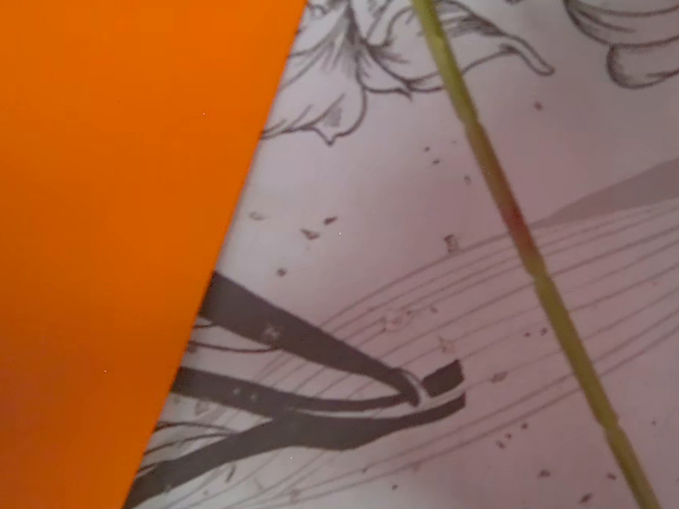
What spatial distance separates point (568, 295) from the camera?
0.315 feet

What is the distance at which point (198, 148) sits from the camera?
0.406ft

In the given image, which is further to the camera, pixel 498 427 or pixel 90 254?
pixel 90 254

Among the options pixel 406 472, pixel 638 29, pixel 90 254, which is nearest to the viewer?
pixel 638 29

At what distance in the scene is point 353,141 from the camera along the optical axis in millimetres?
113

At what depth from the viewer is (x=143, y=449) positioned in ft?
0.438

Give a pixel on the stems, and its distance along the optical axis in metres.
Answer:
(557,308), 0.097 metres

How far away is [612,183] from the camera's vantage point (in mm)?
92

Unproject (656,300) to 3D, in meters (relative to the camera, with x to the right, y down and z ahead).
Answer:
(0.060, 0.008, 0.089)

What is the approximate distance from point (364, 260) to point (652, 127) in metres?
0.063

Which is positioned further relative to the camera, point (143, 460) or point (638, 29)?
point (143, 460)

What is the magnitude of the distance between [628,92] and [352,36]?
0.186 feet

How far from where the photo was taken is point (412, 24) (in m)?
0.107

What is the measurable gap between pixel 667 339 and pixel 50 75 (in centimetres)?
13.8

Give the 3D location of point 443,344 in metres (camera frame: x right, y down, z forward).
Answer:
(0.022, 0.017, 0.106)

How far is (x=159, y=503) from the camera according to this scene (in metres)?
0.134

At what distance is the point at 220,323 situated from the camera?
0.126 m

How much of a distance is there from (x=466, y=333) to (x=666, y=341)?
39mm
